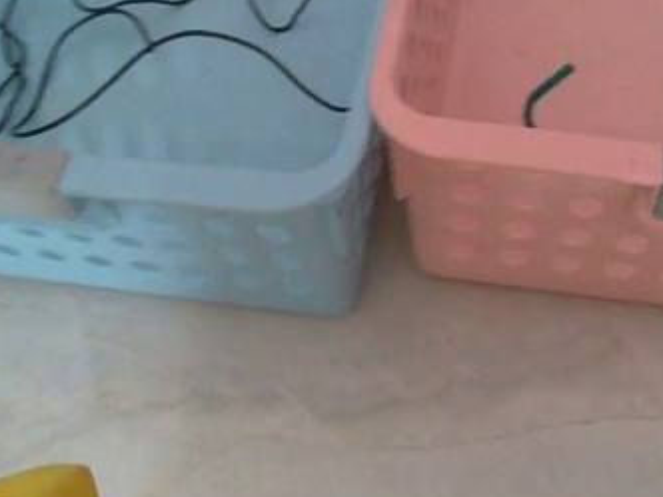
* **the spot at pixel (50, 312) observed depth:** 10.0 inches
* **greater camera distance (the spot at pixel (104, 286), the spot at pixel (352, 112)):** the spot at pixel (104, 286)
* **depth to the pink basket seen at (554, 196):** 7.0 inches
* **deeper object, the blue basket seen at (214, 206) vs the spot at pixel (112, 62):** the spot at pixel (112, 62)
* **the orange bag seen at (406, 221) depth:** not in the image
